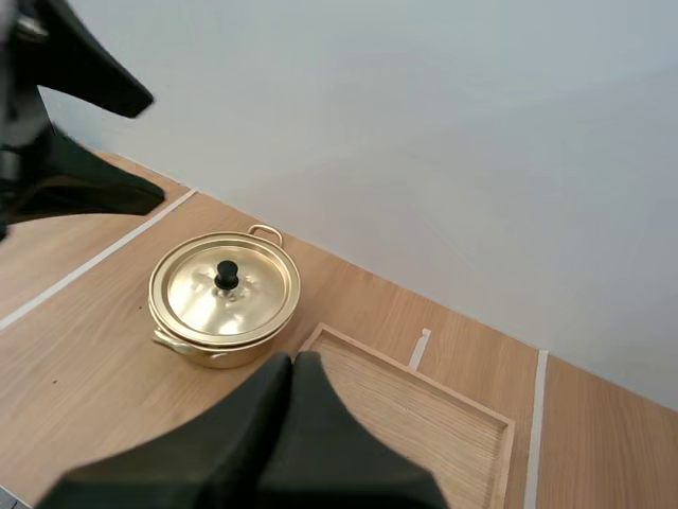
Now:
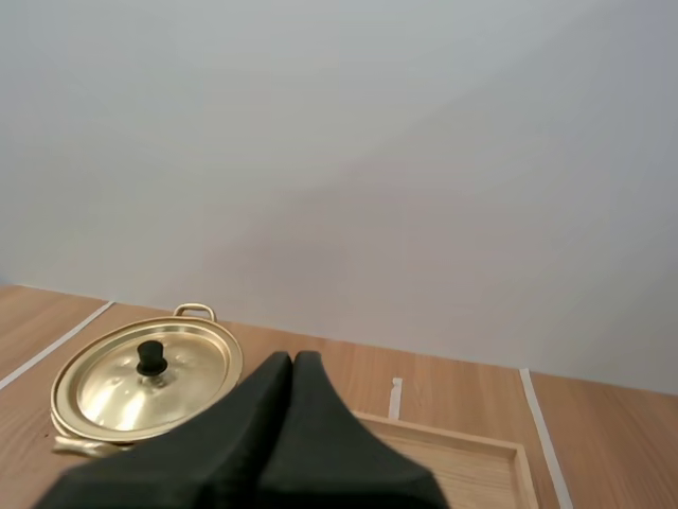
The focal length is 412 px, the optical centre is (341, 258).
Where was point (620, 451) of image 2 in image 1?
[598, 447]
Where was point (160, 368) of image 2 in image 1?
[232, 285]
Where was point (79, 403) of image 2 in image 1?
[169, 298]
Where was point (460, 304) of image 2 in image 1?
[504, 283]
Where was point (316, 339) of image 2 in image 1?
[364, 273]
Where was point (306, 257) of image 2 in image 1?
[374, 202]
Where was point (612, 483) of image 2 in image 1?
[579, 471]
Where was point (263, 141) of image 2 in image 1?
[359, 86]
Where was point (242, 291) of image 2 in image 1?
[309, 214]
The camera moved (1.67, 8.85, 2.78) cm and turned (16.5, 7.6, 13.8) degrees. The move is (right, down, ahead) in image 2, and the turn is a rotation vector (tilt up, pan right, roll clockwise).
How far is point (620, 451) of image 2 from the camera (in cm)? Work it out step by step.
Same point in image 1: (598, 447)
Lens distortion: small
Corrected for the turn = (598, 447) rotated by (-16.5, -7.6, -13.8) degrees = (616, 518)
Disparity in y = 518 - 451 = 67 px
Pixels from centre = 518 - 258 = 260 px
Depth = (focal length × move down - pixels from centre × move ahead) / disparity = (412 × 8.85 - 260 × 2.78) / 67 = (3646.2 - 722.8) / 67 = 2923.4 / 67 = 43.6 cm
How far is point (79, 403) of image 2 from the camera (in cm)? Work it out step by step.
Same point in image 1: (169, 298)
Lens distortion: small
Corrected for the turn = (169, 298) rotated by (-16.5, -7.6, -13.8) degrees = (114, 487)
Disparity in y = 487 - 403 = 84 px
Pixels from centre = 487 - 258 = 229 px
Depth = (focal length × move down - pixels from centre × move ahead) / disparity = (412 × 8.85 - 229 × 2.78) / 84 = (3646.2 - 636.62) / 84 = 3009.58 / 84 = 35.8 cm
